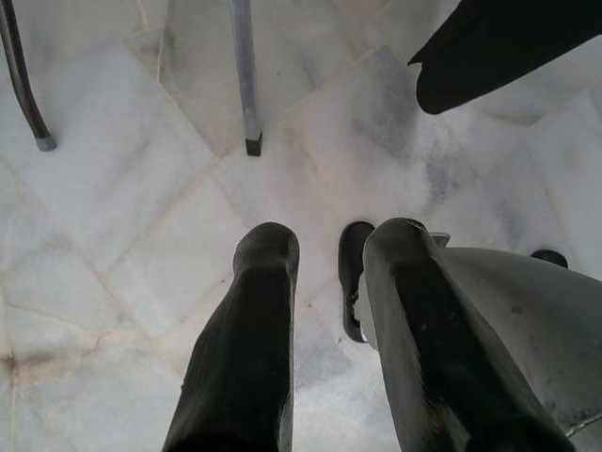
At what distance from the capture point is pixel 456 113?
592 millimetres

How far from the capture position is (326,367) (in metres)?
0.60

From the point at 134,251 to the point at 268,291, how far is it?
597 millimetres

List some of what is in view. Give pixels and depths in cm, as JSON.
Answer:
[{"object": "marble floor", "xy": [113, 188], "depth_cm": 60.3}]

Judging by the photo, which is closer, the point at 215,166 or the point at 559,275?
the point at 559,275

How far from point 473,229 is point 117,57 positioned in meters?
0.63

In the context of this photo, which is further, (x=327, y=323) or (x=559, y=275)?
(x=327, y=323)

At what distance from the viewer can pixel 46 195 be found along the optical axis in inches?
23.81

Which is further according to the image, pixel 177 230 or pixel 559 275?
pixel 177 230

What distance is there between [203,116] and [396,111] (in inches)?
12.05

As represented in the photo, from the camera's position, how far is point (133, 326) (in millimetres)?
607

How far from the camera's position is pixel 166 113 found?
597mm

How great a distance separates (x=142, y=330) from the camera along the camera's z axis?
0.61 metres

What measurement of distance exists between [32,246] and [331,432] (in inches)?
22.65

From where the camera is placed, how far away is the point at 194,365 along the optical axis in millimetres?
66

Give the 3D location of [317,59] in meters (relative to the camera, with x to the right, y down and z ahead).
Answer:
(0.026, -0.260, 0.594)

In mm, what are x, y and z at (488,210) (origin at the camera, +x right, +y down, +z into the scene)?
(297, -21, 591)

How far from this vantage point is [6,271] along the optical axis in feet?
2.00
